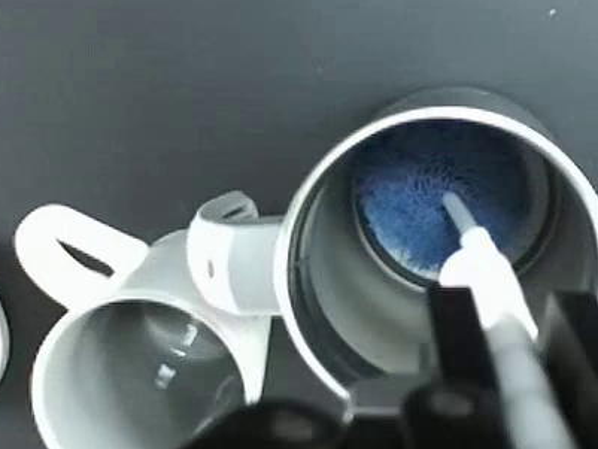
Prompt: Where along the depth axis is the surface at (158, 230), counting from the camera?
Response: 52.2 centimeters.

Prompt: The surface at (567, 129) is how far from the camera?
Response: 49.5 centimeters.

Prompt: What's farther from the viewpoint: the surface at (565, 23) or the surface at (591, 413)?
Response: The surface at (565, 23).

